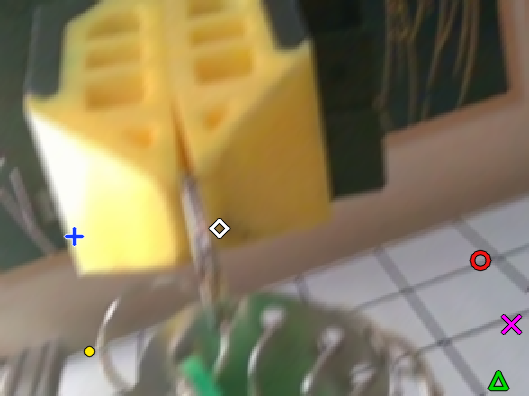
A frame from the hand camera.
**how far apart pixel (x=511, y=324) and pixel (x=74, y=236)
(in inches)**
21.3 inches

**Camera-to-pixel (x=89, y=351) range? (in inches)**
30.0 inches

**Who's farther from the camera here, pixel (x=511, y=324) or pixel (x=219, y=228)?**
Pixel (x=511, y=324)

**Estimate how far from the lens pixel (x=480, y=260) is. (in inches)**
27.0 inches

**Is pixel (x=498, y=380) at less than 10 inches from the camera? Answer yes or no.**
No

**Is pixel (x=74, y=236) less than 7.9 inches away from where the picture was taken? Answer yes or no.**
Yes

